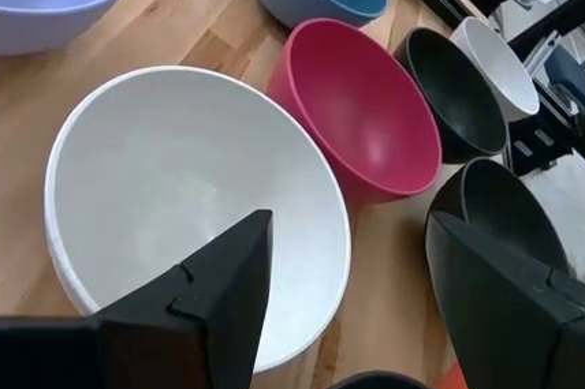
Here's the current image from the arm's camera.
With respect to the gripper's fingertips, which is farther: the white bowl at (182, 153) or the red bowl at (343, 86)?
the red bowl
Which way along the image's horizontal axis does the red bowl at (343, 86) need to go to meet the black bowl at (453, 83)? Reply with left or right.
right
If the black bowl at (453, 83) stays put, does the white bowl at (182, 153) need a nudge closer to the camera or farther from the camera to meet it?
farther
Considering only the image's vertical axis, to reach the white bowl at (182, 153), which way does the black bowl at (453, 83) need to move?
down
